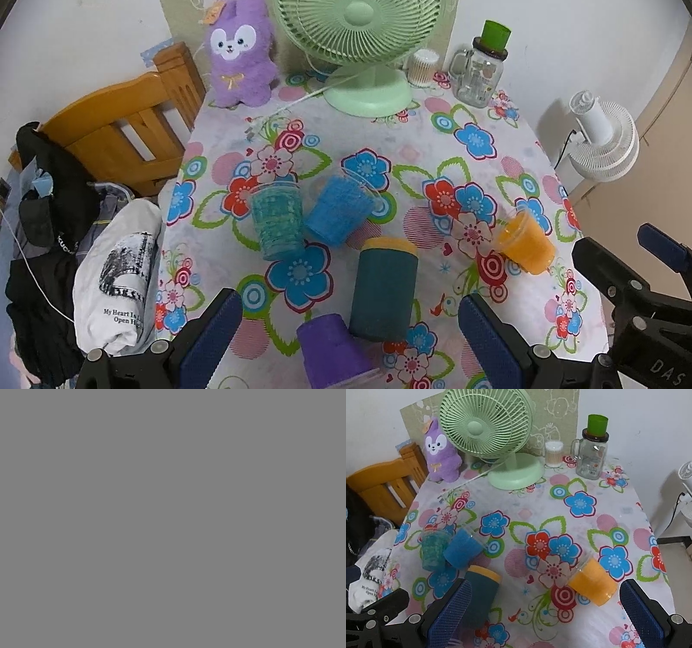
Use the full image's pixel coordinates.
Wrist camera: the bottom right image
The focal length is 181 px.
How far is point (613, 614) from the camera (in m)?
0.293
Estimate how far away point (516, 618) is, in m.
0.296
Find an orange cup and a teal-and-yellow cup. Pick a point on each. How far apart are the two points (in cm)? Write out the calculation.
Orange cup: pixel (593, 582), depth ~ 27.4 cm
Teal-and-yellow cup: pixel (481, 595), depth ~ 27.5 cm
Difference across the image ~ 18.8 cm
Depth difference = 27.5 - 27.4 = 0.1 cm
Distance = sqrt(difference across the image**2 + depth difference**2) = sqrt(18.8**2 + 0.1**2) = 18.8 cm
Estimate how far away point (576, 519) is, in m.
0.422
